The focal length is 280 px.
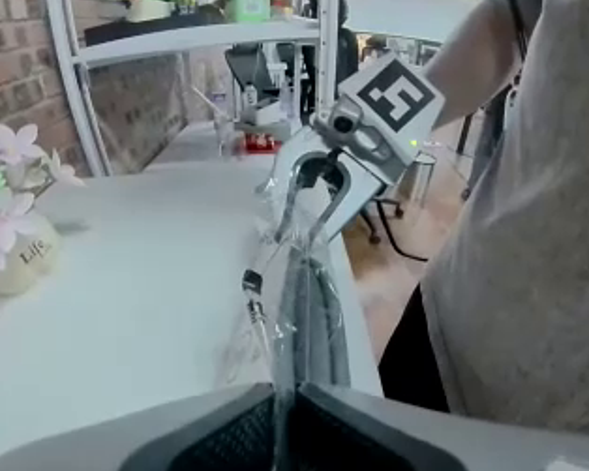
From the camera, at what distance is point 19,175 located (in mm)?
241

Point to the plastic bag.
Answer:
(278, 301)

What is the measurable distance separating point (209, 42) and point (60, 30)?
343mm

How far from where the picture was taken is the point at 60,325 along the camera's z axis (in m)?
0.243

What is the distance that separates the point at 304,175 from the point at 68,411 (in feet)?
1.032

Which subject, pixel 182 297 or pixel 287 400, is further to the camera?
pixel 182 297

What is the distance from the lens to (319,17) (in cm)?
47.4

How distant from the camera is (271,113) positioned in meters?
1.080

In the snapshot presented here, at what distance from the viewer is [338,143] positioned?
26.2cm

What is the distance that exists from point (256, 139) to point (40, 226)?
0.794m

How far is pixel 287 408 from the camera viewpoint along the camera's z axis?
0.329 feet

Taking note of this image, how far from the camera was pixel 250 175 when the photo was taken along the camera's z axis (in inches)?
20.72

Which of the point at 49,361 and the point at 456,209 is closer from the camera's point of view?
the point at 49,361

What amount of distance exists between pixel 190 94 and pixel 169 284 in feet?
4.685

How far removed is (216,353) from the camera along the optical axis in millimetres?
239

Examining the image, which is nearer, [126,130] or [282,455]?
[282,455]

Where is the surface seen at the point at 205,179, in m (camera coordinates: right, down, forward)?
(-0.169, -0.108, 0.515)

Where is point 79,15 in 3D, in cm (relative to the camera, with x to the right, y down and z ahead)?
(-55.5, -58.6, 51.5)
